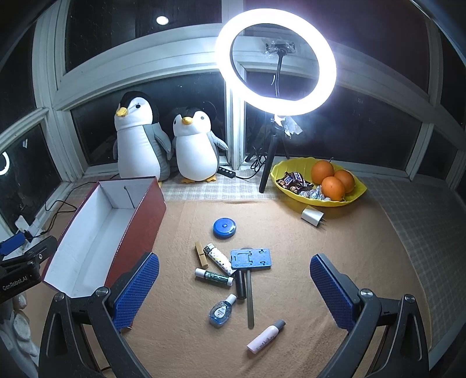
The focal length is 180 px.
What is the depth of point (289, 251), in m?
0.352
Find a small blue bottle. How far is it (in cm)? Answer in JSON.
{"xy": [220, 311], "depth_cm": 24.8}
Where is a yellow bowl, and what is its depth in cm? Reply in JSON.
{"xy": [303, 166], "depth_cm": 54.2}
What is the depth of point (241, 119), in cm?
48.2
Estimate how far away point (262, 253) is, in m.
0.334
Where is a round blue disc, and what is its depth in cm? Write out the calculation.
Pixel: (224, 226)
Opposite edges: (213, 228), (236, 228)
Size in the image = 236 - 213 = 23 px
Real size ≈ 5.0 cm
Depth = focal length × real size / size in the image = 180 × 5.0 / 23 = 39.1 cm
